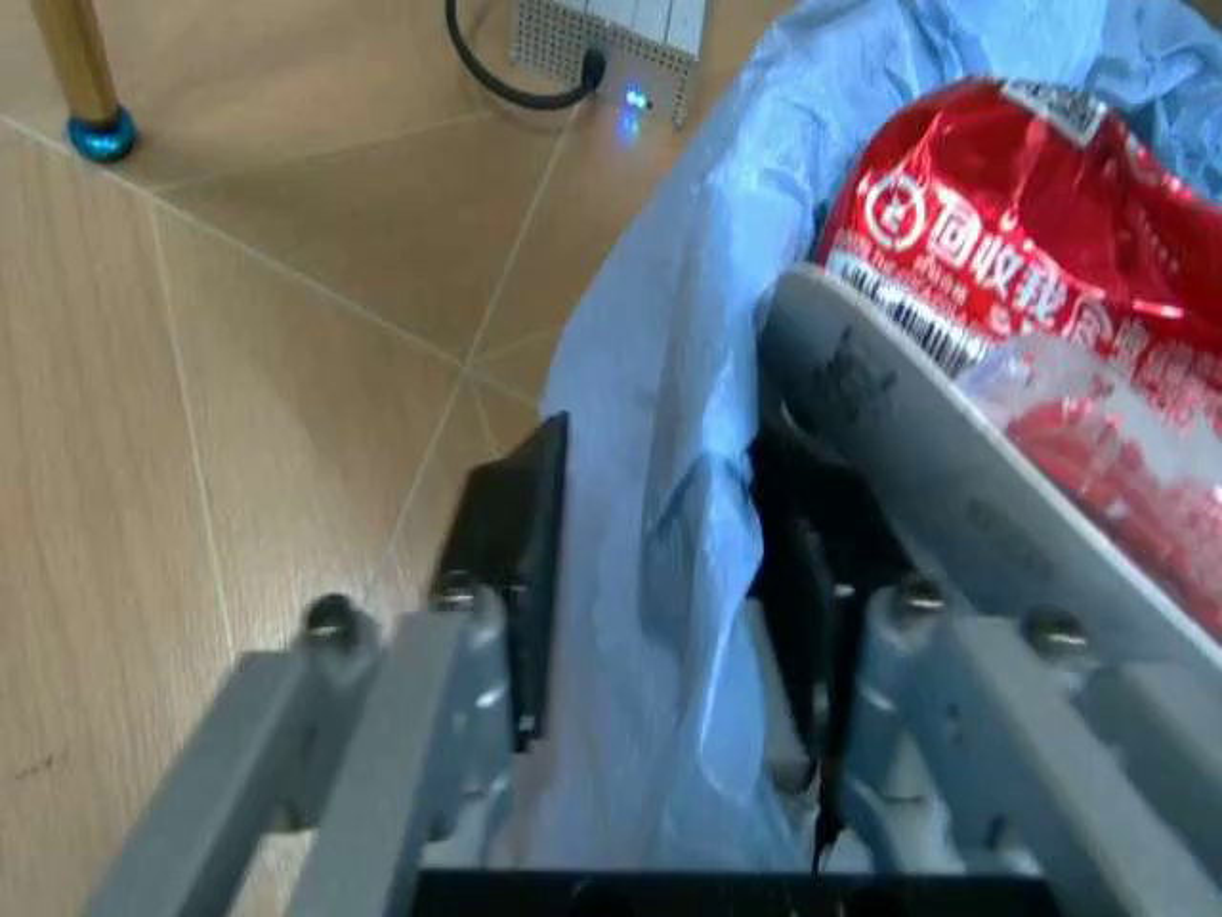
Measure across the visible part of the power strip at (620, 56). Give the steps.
Real size ≈ 13.3 cm
Endpoints: (511, 45), (697, 64)
Size in the image = √((697 − 511)² + (64 − 45)²) = 187 px
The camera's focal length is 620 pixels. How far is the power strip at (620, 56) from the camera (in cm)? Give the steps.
Distance from the camera = focal length × real size / size in the image = 620 × 13.3 / 187 = 44.1 cm
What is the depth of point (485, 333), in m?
0.37
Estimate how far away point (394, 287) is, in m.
0.37
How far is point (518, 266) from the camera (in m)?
0.39
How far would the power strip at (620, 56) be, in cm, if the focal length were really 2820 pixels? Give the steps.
Distance from the camera = focal length × real size / size in the image = 2820 × 13.3 / 187 = 200.6 cm
